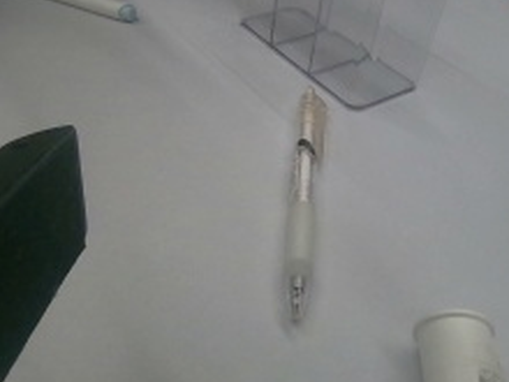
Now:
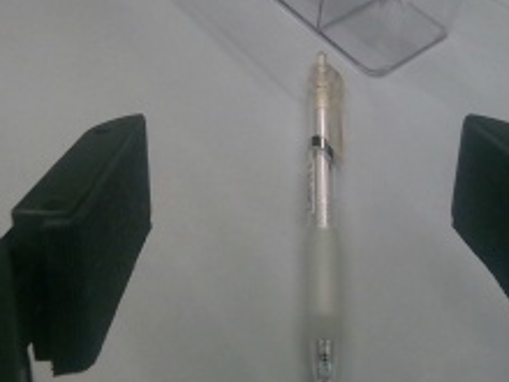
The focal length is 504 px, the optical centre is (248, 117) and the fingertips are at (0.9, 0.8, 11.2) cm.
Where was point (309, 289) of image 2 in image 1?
[288, 243]
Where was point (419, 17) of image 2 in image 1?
[392, 73]
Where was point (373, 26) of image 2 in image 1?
[354, 76]
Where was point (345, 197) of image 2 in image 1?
[323, 188]
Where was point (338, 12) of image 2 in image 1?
[326, 64]
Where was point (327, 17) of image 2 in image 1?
[316, 66]
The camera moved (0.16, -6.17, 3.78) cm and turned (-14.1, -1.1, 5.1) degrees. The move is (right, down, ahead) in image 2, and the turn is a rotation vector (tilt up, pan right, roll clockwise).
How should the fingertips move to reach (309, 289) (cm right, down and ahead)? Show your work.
Match in image 1: (288, 243)
Lens distortion: small
With the camera's turn undone = (288, 243) rotated by (14.1, 1.1, -5.1) degrees = (302, 112)
Parallax in y = 112 − 289 = -177 px
Pixels from centre = 112 − 117 = -5 px
Depth = (focal length × move down − pixels from centre × move ahead) ÷ parallax = (504 × (-6.17) − (-5) × 3.78) ÷ (-177) = (-3109.68 − (-18.9)) ÷ (-177) = -3090.78 ÷ (-177) = 17.5 cm
Right of the camera = (x − centre x) × depth ÷ focal length = (309 − 248) × 17.5 ÷ 504 = 2.1 cm
Down from the camera = (y − centre y) × depth ÷ focal length = (289 − 117) × 17.5 ÷ 504 = 6.0 cm
Offset = (right, down, depth) − fingertips = (2.1, 6.0, 17.5) − (0.9, 0.8, 11.2) = (1.2, 5.2, 6.3) cm
Would closing now pinch that exact spot? no
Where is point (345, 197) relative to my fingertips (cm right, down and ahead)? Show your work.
Match in image 1: (323, 188)
Lens distortion: small
With the camera's turn undone = (323, 188) rotated by (14.1, 1.1, -5.1) degrees = (333, 56)
Parallax in y = 56 − 197 = -141 px
Pixels from centre = 56 − 117 = -61 px
Depth = (focal length × move down − pixels from centre × move ahead) ÷ parallax = (504 × (-6.17) − (-61) × 3.78) ÷ (-141) = (-3109.68 − (-230.58)) ÷ (-141) = -2879.1 ÷ (-141) = 20.4 cm
Right of the camera = (x − centre x) × depth ÷ focal length = (345 − 248) × 20.4 ÷ 504 = 3.9 cm
Down from the camera = (y − centre y) × depth ÷ focal length = (197 − 117) × 20.4 ÷ 504 = 3.2 cm
Offset = (right, down, depth) − fingertips = (3.9, 3.2, 20.4) − (0.9, 0.8, 11.2) = (3.0, 2.4, 9.2) cm
Would closing now pinch that exact spot? no
